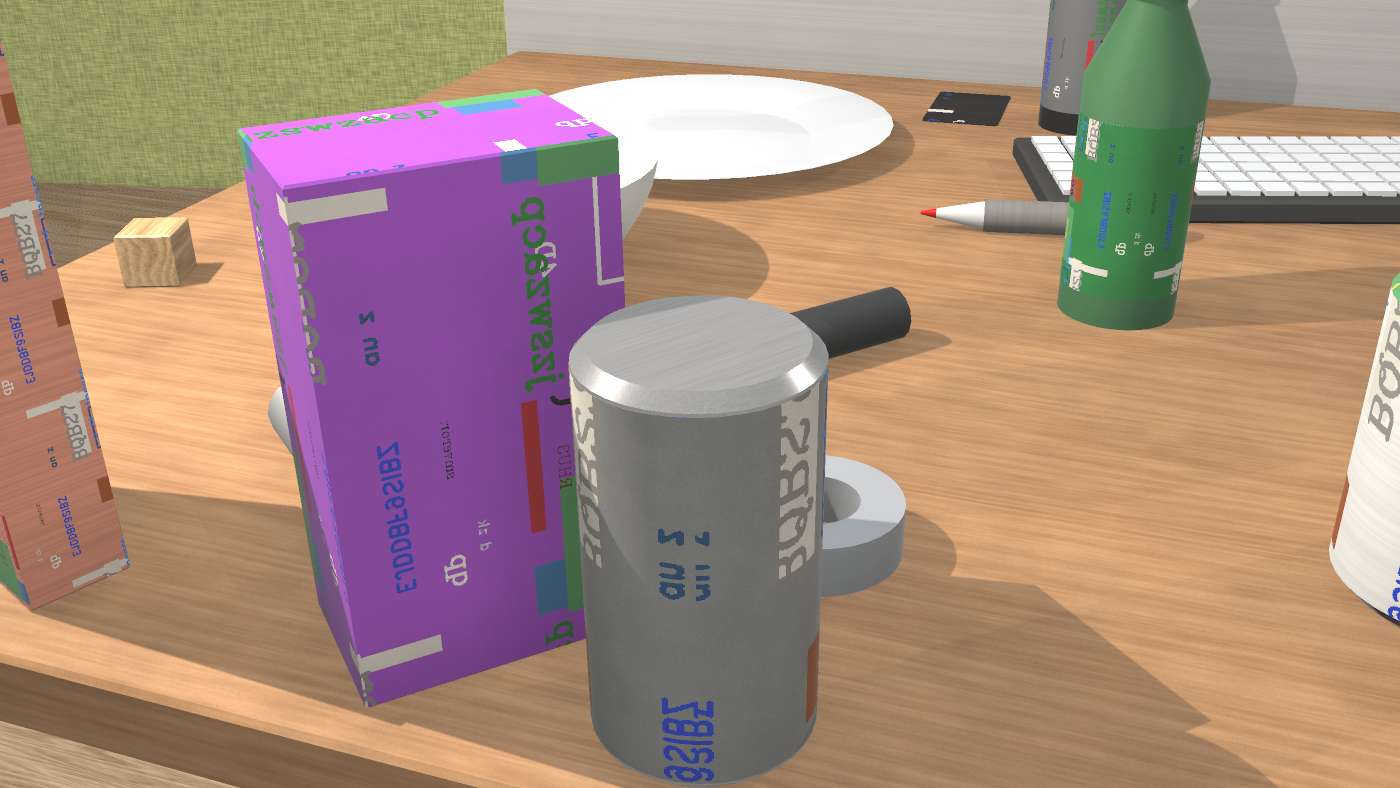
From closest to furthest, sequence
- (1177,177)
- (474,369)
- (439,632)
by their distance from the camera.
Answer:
1. (474,369)
2. (439,632)
3. (1177,177)

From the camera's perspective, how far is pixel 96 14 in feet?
12.22

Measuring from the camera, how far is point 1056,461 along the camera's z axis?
1.723 feet

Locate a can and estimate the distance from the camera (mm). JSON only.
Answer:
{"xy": [701, 533], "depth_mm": 326}

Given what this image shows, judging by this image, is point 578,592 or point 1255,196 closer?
point 578,592

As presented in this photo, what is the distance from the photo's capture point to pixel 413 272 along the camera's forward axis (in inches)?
13.78

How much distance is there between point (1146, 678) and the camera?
0.41 meters

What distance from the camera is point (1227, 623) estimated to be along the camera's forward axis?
1.413ft

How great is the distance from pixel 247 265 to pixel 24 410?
12.42 inches

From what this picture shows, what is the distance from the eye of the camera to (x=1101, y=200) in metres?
0.61

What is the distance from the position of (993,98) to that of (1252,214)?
0.980 feet

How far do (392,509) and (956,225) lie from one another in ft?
1.56

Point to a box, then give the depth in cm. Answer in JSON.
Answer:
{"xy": [437, 368], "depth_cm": 36.4}

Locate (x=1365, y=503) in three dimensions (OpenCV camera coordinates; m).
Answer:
(0.211, 0.035, 0.425)

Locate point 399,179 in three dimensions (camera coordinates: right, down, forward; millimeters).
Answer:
(-76, -54, 338)

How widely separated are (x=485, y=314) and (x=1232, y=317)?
1.393ft

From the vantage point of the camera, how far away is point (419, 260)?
349mm

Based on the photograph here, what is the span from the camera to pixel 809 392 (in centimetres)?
32.4

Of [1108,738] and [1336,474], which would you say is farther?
[1336,474]
